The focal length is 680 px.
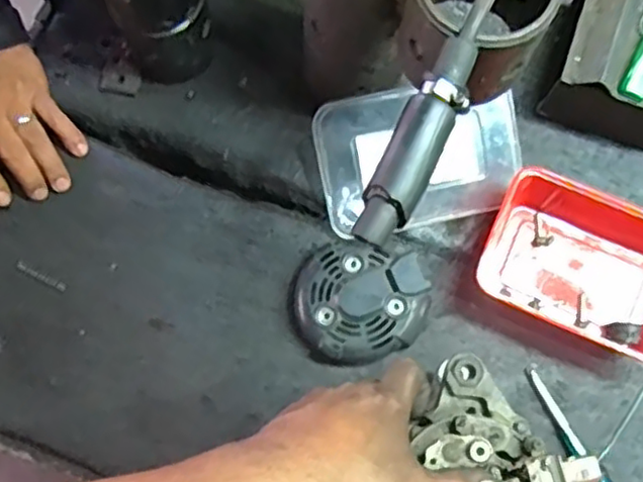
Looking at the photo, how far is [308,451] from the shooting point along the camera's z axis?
383mm

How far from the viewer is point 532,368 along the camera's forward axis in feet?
1.894

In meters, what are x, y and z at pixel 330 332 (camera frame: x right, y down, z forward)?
(0.008, 0.078, 0.569)

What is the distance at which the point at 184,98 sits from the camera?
646 millimetres

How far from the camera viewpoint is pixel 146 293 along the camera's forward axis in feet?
2.001

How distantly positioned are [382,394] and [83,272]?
0.318 m

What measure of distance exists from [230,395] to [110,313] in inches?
5.13

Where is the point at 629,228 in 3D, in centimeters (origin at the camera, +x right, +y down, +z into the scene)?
(27.4, -0.9, 60.6)

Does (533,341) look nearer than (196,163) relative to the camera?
Yes

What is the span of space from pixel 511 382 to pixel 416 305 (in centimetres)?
10.7

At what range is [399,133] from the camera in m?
0.378

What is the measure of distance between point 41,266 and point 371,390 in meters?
0.340

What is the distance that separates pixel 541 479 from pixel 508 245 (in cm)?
23.6

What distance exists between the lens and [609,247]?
0.606 meters

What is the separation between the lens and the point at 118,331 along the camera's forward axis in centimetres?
59.9

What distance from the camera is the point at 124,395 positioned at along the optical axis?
0.581 m

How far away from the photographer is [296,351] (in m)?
0.589

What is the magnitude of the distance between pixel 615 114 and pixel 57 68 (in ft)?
1.645

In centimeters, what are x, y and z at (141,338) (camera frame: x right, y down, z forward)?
(-15.8, 8.7, 59.7)
